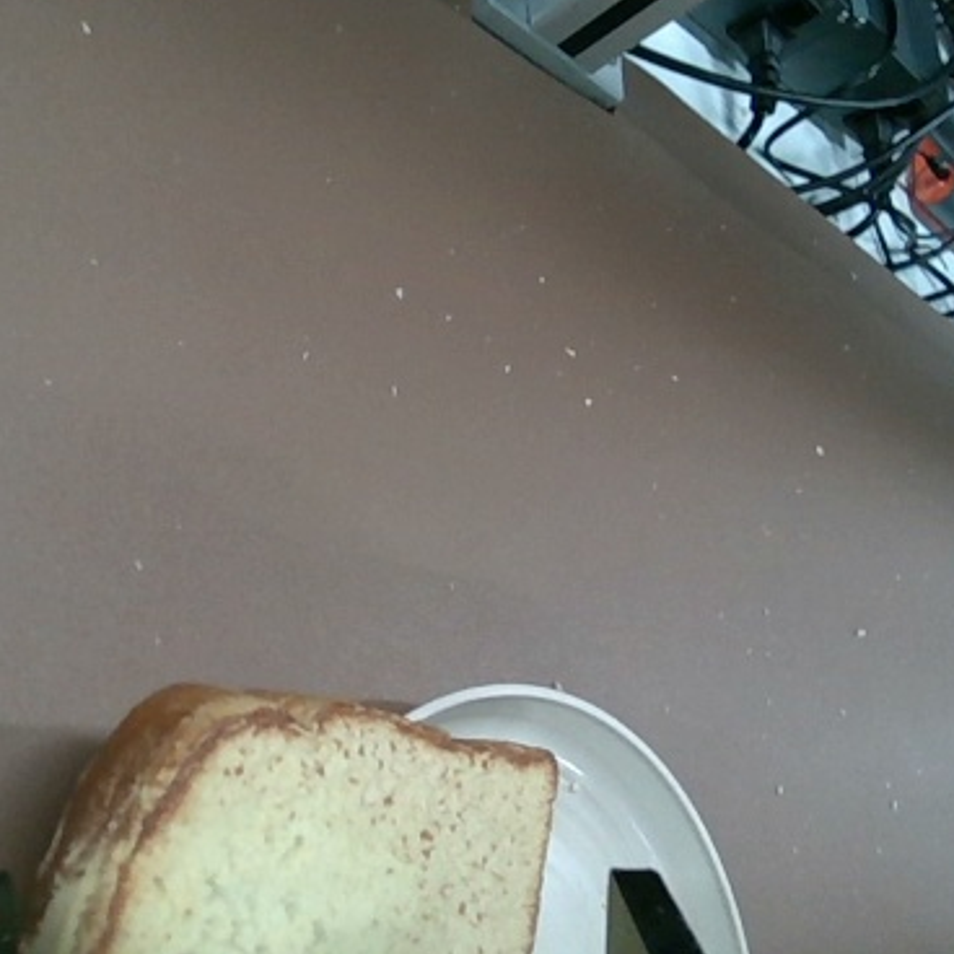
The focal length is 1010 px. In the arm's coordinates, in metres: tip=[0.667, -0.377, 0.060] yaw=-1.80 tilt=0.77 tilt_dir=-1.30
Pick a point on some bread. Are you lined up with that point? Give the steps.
Bread: pixel (317, 919)
Going straight down, the gripper lands at: (283, 887)
Gap right in the image ≈ 0.007 m
Gap up in the image ≈ -0.005 m
Image right, in the arm's axes = (cos(yaw), sin(yaw)) = (cos(-1.80), sin(-1.80)) = (-0.227, -0.974)
Image up, in the arm's axes = (-sin(yaw), cos(yaw)) = (0.974, -0.227)
Move = gap right · image right + gap up · image up = 0.007 · (-0.227, -0.974) + (-0.005) · (0.974, -0.227) = (-0.006, -0.006) m
Goal = tip + move = (0.667, -0.377) + (-0.006, -0.006) = (0.661, -0.383) m
Length of the move = √((-0.006)² + (-0.006)²) = 0.008 m
Lined up (within 0.02 m)? 0.008 < 0.02, so yes
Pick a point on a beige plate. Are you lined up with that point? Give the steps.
Beige plate: pixel (659, 825)
Going straight down, the gripper lands at: (283, 887)
Gap right in the image ≈ 0.174 m
Gap up in the image ≈ 0.002 m
Image right, in the arm's axes = (cos(yaw), sin(yaw)) = (cos(-1.80), sin(-1.80)) = (-0.227, -0.974)
Image up, in the arm's axes = (-sin(yaw), cos(yaw)) = (0.974, -0.227)
Move = gap right · image right + gap up · image up = 0.174 · (-0.227, -0.974) + 0.002 · (0.974, -0.227) = (-0.038, -0.170) m
Goal = tip + move = (0.667, -0.377) + (-0.038, -0.170) = (0.629, -0.547) m
Length of the move = √((-0.038)² + (-0.170)²) = 0.174 m
Lined up (within 0.02 m)? 0.174 ≥ 0.02, so no
